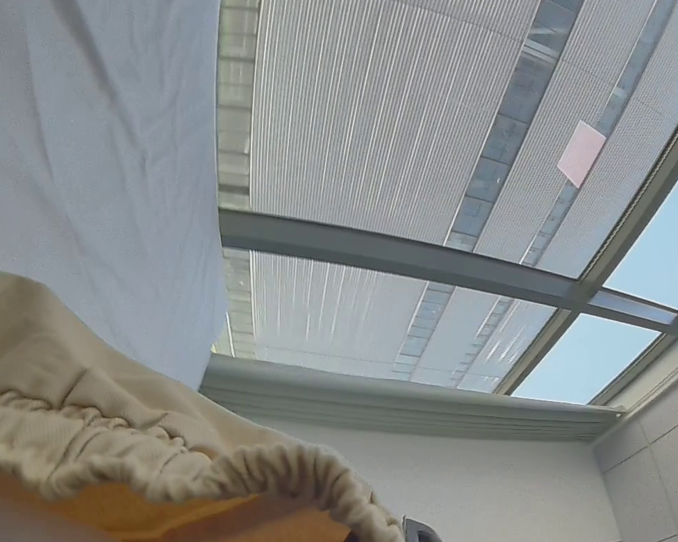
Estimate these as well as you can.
Depth reading at the spot at <417, 212>? (Unit: m) Answer in JSON.
Answer: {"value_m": 1.43}
Please compare the spot at <452, 417> and the spot at <665, 76> and say which is nearer to the camera. Answer in JSON.
Answer: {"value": "spot at <665, 76>"}
Could you estimate how far the spot at <675, 293> is from the camera? (Unit: m) Answer in JSON.
Answer: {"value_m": 1.52}
For this image, determine the depth of the spot at <555, 191>. (Unit: m) Answer in JSON.
Answer: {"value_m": 1.30}
Depth reading at the spot at <105, 230>? (Unit: m) Answer in JSON.
Answer: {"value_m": 0.62}
depth from camera for the spot at <61, 196>
(Unit: m) Answer in JSON.
Answer: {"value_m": 0.48}
